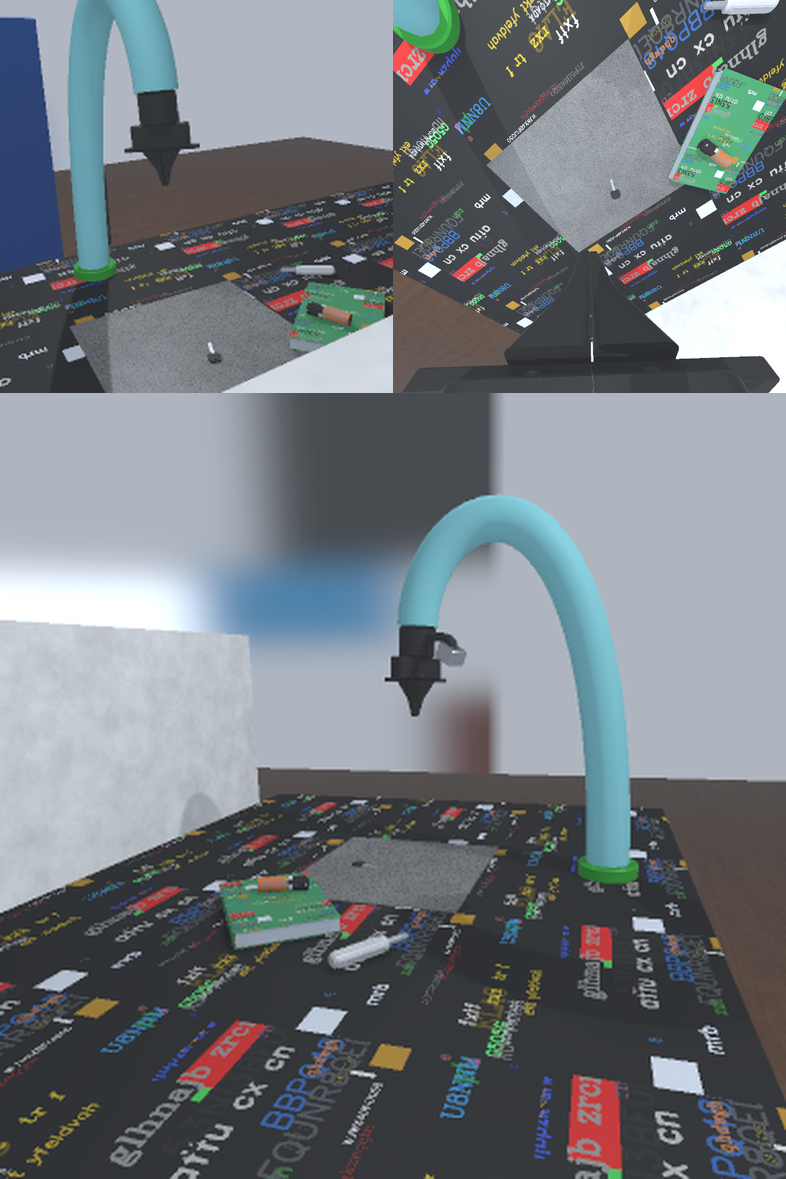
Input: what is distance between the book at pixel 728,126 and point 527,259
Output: 52.0 centimeters
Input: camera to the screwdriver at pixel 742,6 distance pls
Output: 24.1 centimeters
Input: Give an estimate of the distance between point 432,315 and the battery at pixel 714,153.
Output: 218.4 centimeters
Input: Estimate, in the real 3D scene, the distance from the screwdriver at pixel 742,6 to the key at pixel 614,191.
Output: 33.5 centimeters
